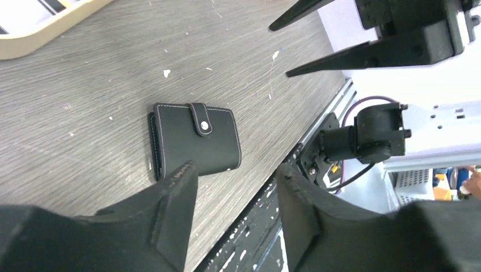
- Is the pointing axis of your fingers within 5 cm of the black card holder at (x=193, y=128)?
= Nope.
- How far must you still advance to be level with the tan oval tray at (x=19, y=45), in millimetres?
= 71
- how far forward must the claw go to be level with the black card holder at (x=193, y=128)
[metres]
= 0.094
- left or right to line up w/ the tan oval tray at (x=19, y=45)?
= left
